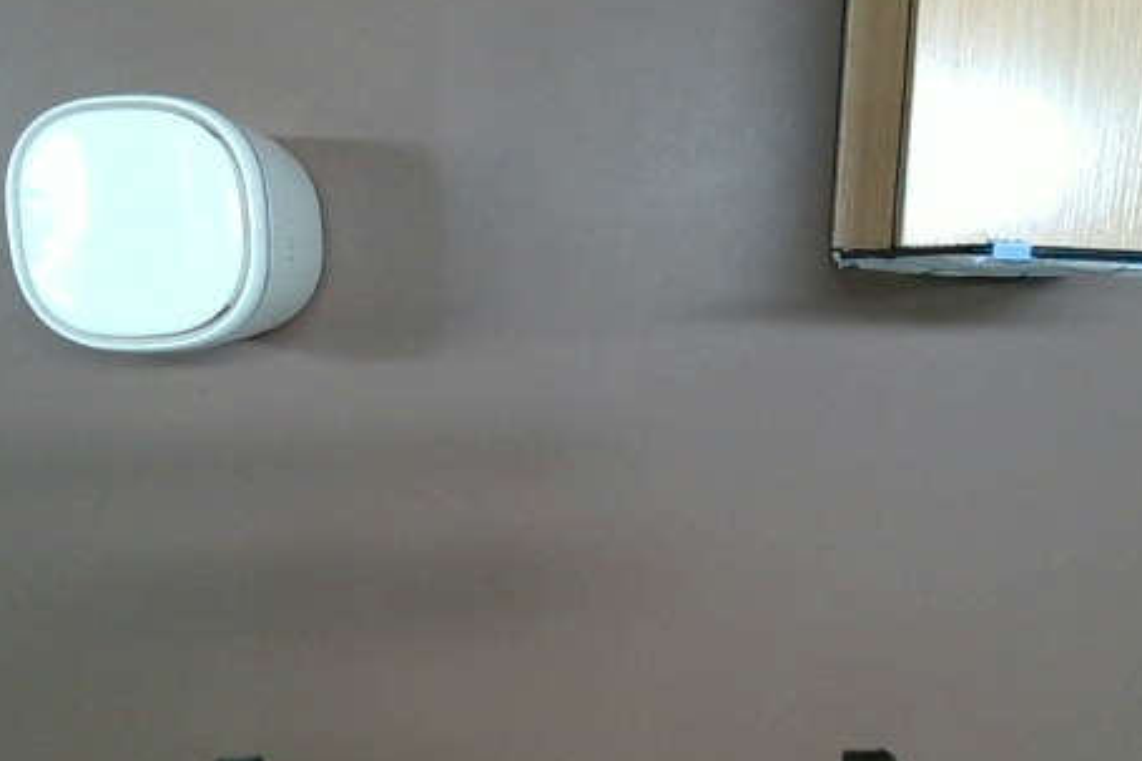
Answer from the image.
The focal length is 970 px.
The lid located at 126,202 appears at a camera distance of 491 mm.
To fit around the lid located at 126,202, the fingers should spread 123 mm.
